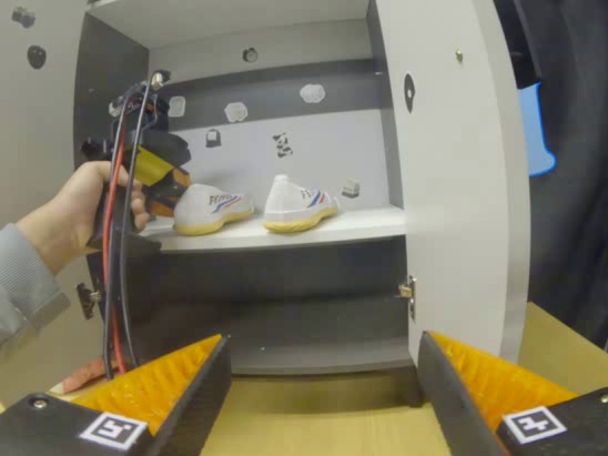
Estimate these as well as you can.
farther from camera: the surface at (401, 326) than the surface at (448, 8)? Return a boolean.
true
Tell me the distance between the surface at (448, 8) and the surface at (372, 234). Report lengths in mm. Just the number.
316
How far is the surface at (504, 97) from where the picture was taken? Report lengths in mm. Just the number.
154
Find the depth of the surface at (372, 234). Report lengths in mm. Just the number.
442
